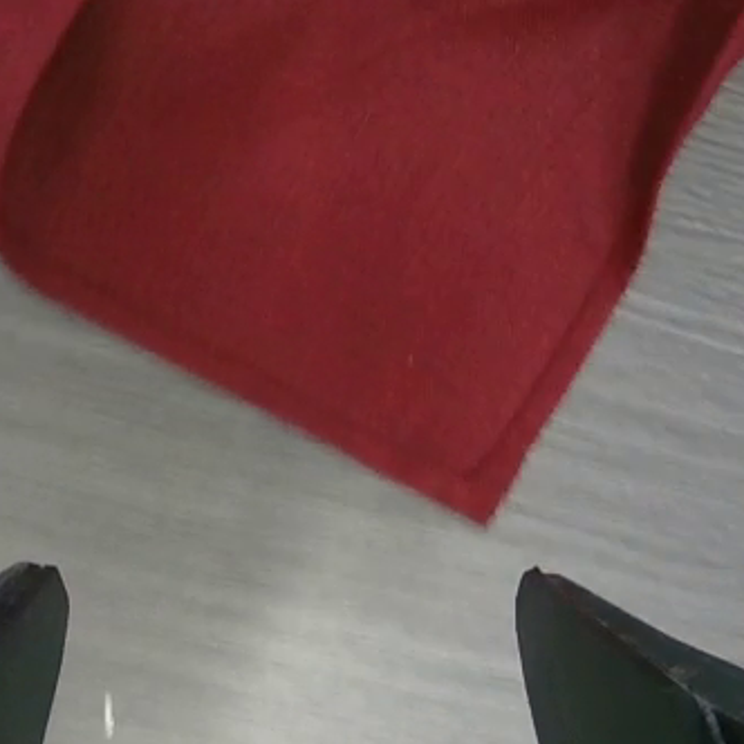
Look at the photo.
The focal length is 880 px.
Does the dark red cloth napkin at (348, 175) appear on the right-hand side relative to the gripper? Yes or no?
yes
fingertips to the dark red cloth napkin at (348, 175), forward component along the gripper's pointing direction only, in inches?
approx. 5.6 in
